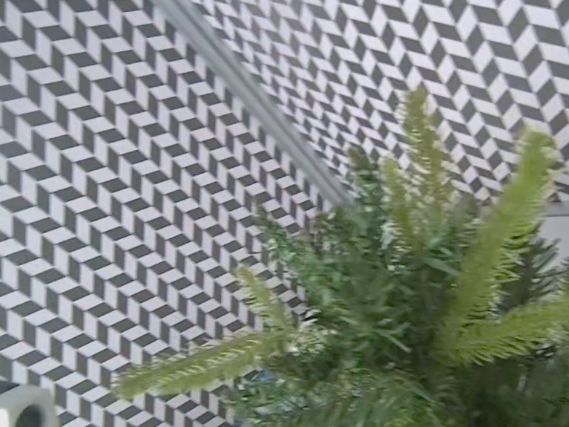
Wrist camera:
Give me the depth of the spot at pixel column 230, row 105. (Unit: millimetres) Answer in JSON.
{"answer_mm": 879}

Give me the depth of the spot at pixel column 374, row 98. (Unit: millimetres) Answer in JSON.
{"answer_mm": 721}

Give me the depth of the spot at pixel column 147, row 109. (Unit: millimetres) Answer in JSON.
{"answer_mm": 786}

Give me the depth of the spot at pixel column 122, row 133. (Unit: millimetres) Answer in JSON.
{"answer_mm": 761}

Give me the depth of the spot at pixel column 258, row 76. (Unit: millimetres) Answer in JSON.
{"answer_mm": 837}

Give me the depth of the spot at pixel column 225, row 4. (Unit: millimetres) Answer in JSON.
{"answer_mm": 759}

